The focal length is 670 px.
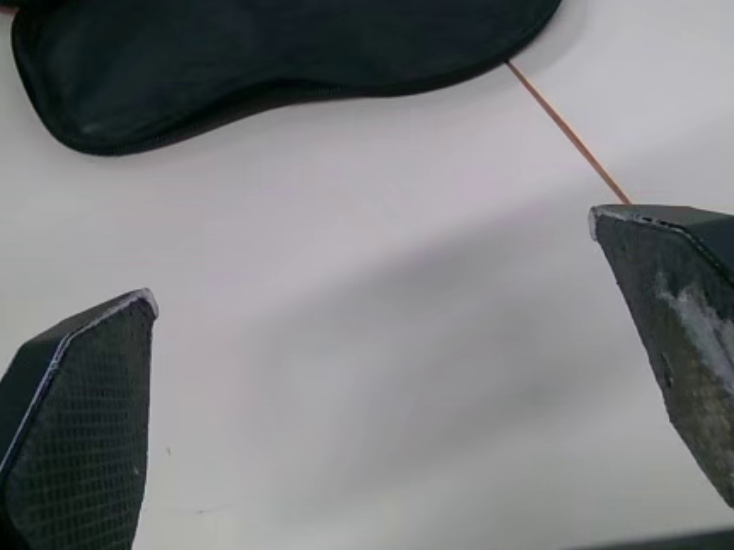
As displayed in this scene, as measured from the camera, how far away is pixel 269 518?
184mm

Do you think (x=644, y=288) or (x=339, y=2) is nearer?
(x=644, y=288)

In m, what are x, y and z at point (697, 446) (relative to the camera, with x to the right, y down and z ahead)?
(0.039, 0.020, 0.084)

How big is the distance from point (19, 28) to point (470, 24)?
0.197 m

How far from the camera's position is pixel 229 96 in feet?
0.876

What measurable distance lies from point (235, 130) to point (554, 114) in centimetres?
12.7

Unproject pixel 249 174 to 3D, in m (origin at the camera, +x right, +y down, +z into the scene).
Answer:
(-0.045, -0.038, 0.252)

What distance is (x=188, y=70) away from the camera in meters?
0.272

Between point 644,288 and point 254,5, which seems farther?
point 254,5

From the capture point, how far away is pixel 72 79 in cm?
26.7

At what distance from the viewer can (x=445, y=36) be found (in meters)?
0.284

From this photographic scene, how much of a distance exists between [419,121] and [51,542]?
0.746 feet

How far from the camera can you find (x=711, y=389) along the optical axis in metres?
0.078

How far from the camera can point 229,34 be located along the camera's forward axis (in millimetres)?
284

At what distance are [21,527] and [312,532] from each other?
0.441 ft

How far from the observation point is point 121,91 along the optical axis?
0.265 meters

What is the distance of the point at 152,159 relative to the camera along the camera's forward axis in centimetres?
25.1

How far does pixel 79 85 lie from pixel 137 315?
21.1 centimetres

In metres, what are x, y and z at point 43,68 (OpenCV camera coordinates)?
(-0.137, -0.088, 0.270)

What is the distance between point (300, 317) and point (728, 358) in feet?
0.516

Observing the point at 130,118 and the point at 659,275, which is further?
the point at 130,118
